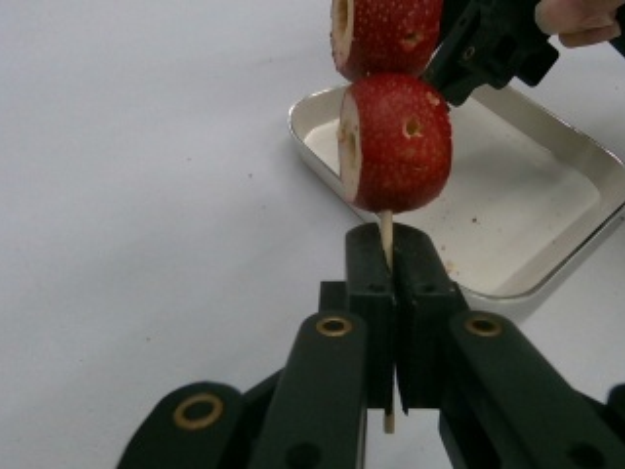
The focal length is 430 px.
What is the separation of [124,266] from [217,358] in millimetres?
56

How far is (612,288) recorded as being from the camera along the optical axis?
192mm

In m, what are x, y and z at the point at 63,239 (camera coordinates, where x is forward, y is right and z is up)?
(0.181, -0.103, -0.002)

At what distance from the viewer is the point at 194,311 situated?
0.166 meters

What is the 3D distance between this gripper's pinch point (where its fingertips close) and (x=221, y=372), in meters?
0.075

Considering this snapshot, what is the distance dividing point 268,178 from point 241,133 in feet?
0.122

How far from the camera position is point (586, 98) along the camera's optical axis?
0.302 m

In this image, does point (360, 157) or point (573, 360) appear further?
point (573, 360)

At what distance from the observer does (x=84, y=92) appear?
9.61 inches

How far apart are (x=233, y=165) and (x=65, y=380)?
0.118 meters

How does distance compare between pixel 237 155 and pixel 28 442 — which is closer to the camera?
pixel 28 442

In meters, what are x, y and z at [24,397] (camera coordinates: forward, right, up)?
(0.142, -0.093, -0.053)

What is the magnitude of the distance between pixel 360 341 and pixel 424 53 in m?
0.063

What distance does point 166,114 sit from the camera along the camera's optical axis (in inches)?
9.40

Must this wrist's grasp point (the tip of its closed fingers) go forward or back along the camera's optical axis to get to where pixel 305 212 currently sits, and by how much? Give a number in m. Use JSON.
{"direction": "forward", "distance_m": 0.091}

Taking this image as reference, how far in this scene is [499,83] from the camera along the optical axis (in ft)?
0.511

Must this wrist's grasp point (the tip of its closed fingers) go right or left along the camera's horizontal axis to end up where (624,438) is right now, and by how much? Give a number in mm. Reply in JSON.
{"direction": "right", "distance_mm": 23}

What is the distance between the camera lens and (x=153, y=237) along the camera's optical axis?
0.611ft

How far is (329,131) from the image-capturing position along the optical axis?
0.786ft

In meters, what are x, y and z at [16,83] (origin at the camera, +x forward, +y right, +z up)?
(0.244, -0.163, 0.084)

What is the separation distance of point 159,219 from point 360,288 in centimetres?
13.8

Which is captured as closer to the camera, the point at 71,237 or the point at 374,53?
the point at 374,53

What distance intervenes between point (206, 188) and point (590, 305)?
0.613 feet

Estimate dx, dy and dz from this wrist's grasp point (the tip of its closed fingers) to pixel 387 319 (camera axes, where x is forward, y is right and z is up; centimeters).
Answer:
(-3.5, -0.3, -0.8)

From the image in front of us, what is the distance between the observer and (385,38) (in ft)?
0.287

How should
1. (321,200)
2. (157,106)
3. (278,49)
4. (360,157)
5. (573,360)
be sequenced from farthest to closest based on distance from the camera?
(278,49) > (157,106) > (321,200) > (573,360) > (360,157)

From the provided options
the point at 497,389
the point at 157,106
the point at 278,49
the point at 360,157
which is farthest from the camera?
the point at 278,49
